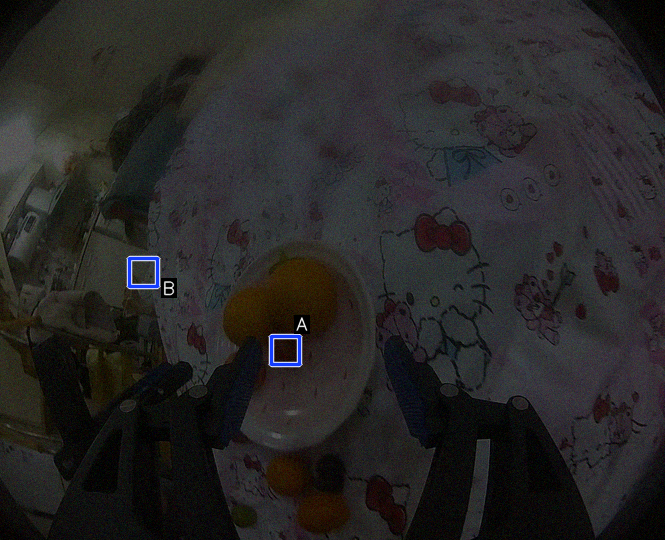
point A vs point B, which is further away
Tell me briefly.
Of point A and point B, the camera is farther from point B.
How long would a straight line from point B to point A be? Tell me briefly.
The vector from point B to point A has a length of 263.2 centimeters.
